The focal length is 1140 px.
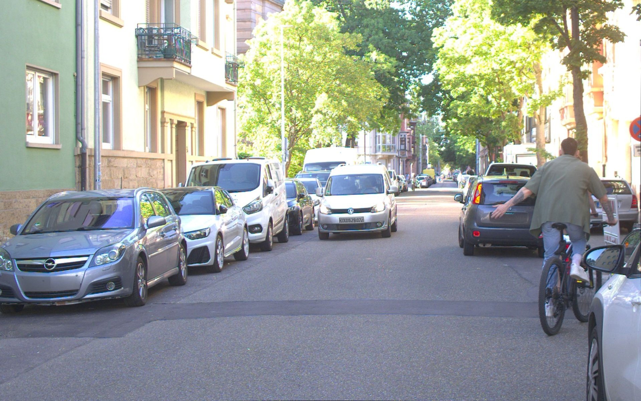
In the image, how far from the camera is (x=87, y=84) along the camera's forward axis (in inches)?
1005

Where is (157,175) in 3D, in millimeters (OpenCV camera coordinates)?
(-4405, -563, 31395)

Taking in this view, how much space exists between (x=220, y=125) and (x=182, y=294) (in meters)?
25.0

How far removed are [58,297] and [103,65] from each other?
47.4 feet

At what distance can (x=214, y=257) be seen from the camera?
18.5 m

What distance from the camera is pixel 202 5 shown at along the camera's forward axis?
3273cm

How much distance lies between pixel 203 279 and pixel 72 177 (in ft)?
27.3

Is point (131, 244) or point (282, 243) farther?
point (282, 243)

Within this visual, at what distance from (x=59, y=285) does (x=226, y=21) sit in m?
24.5

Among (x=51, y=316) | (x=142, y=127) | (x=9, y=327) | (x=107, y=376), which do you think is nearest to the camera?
(x=107, y=376)

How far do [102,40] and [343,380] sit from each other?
19586 millimetres

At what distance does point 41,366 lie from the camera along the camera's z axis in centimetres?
954

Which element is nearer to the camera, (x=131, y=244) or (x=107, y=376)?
(x=107, y=376)

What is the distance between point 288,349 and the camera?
10.0m

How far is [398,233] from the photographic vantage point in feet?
91.8

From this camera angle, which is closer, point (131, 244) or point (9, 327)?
point (9, 327)

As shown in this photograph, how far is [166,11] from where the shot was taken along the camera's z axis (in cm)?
3253

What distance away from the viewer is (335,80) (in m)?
60.6

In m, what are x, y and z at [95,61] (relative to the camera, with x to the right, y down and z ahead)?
(-5.07, -3.04, 26.04)

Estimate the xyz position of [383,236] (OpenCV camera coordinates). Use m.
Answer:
(1.58, 0.96, 27.49)

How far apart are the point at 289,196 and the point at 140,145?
5963mm

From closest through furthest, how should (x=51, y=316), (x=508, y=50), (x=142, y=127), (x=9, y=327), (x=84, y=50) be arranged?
(x=9, y=327), (x=51, y=316), (x=84, y=50), (x=142, y=127), (x=508, y=50)

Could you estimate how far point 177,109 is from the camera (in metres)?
33.4
